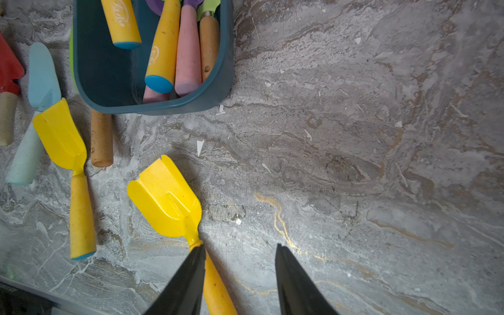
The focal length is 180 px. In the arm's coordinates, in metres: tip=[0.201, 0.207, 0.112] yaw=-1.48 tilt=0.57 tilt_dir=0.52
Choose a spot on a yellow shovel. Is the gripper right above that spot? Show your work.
Yellow shovel: at (53, 122)
Where the gripper would land: (267, 209)
Error right in the picture ~ -0.299 m
Error up in the picture ~ 0.101 m
Picture right, in the arm's axes = (cos(yaw), sin(yaw)) = (cos(-1.48), sin(-1.48)) = (0.091, -0.996)
Picture up, in the arm's axes = (-sin(yaw), cos(yaw)) = (0.996, 0.091)
Move = error right * picture right + error up * picture up = -0.299 * (0.091, -0.996) + 0.101 * (0.996, 0.091) = (0.073, 0.307) m
Target = tip + move = (0.201, 0.207) + (0.073, 0.307) = (0.274, 0.514) m
Distance to move = sqrt(0.073**2 + 0.307**2) = 0.316 m
Lined up (within 0.02 m)? 0.316 >= 0.02, so no
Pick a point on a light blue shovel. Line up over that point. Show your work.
Light blue shovel: at (44, 92)
Where the gripper would land: (267, 209)
Error right in the picture ~ -0.341 m
Error up in the picture ~ 0.150 m
Picture right, in the arm's axes = (cos(yaw), sin(yaw)) = (cos(-1.48), sin(-1.48)) = (0.091, -0.996)
Picture up, in the arm's axes = (-sin(yaw), cos(yaw)) = (0.996, 0.091)
Move = error right * picture right + error up * picture up = -0.341 * (0.091, -0.996) + 0.150 * (0.996, 0.091) = (0.118, 0.353) m
Target = tip + move = (0.201, 0.207) + (0.118, 0.353) = (0.319, 0.560) m
Distance to move = sqrt(0.118**2 + 0.353**2) = 0.372 m
Lined up before moving (within 0.02 m)? 0.372 >= 0.02, so no
